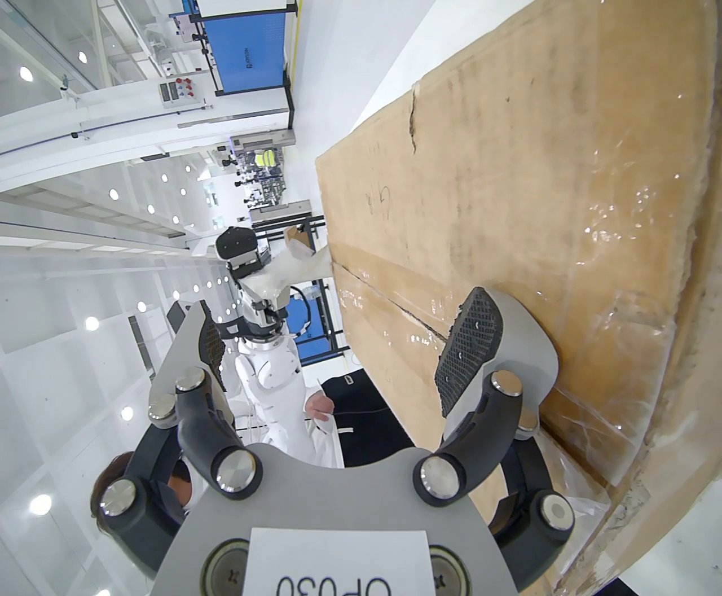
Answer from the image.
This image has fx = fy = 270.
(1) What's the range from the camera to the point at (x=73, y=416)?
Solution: 345.5 centimetres.
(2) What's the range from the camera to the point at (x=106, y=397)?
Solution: 403.1 centimetres.
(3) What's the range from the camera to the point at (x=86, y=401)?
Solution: 369.4 centimetres.
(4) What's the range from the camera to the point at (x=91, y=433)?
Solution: 364.2 centimetres.
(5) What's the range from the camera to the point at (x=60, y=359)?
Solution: 347.4 centimetres.
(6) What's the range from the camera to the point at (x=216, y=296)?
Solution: 663.2 centimetres.
